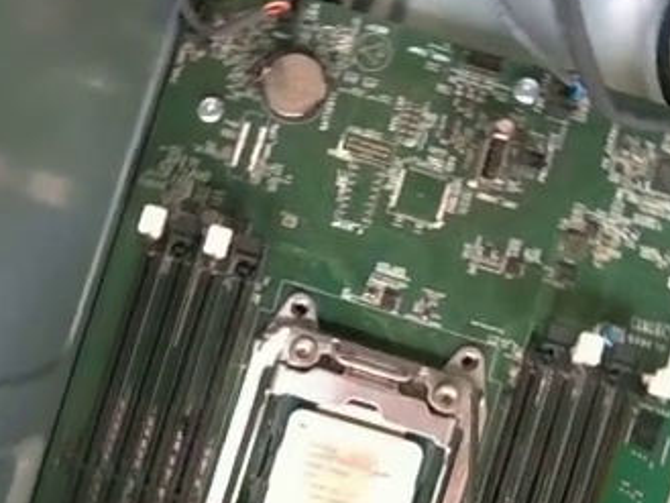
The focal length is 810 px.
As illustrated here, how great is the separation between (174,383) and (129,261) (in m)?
0.041

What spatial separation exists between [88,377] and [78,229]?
0.055 meters

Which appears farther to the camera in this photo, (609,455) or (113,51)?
(609,455)

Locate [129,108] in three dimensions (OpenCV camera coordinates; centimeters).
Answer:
(-6.1, -4.2, 23.7)

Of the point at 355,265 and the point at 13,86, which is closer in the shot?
the point at 13,86

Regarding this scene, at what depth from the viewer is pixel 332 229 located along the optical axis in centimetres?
25.7

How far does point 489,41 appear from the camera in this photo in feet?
0.898

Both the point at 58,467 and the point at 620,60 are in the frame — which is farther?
the point at 620,60

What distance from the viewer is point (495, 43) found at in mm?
273

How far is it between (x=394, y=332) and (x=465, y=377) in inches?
1.02

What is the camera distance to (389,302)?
0.840 feet

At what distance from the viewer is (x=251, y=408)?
252 mm

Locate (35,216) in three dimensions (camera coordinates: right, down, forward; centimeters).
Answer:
(-7.1, -0.8, 18.9)

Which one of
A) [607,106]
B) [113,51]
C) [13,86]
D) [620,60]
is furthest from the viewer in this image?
[620,60]

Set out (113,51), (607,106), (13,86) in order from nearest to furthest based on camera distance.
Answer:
1. (13,86)
2. (113,51)
3. (607,106)

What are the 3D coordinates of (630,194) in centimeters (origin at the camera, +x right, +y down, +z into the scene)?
(9.3, -1.8, 26.0)

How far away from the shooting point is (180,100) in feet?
0.845

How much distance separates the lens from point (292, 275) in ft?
0.840

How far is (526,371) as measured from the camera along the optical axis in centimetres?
25.3

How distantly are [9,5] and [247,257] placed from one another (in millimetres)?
114

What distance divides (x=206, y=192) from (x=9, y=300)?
0.273 ft

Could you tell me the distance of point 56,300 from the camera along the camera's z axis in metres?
0.222

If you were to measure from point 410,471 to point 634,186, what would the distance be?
0.114m
